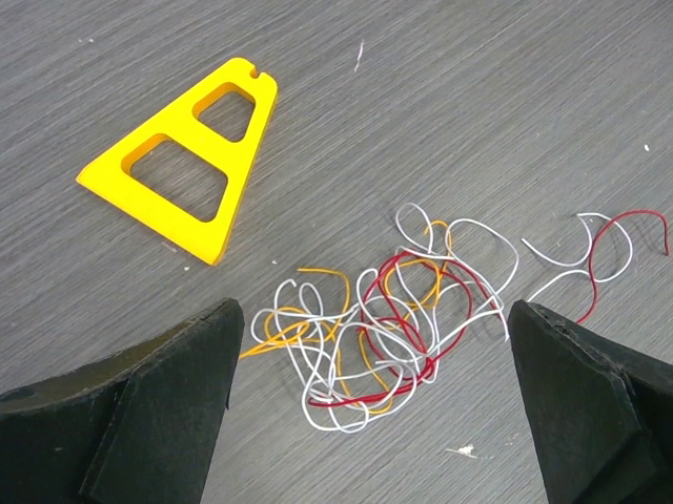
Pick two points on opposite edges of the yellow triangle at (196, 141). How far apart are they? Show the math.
True size ≈ 12.3 cm
Opposite edges: (145, 223), (247, 61)
Size in pixels = sqrt((247 - 145)^2 + (223 - 61)^2) = 191 px
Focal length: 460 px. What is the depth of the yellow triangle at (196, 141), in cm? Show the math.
Depth = focal length * true size / size in pixels = 460 * 12.3 / 191 = 29.6 cm
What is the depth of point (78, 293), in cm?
28.2
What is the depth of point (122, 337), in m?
0.285
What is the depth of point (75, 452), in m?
0.066
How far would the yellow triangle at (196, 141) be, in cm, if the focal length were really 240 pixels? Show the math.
Depth = focal length * true size / size in pixels = 240 * 12.3 / 191 = 15.5 cm
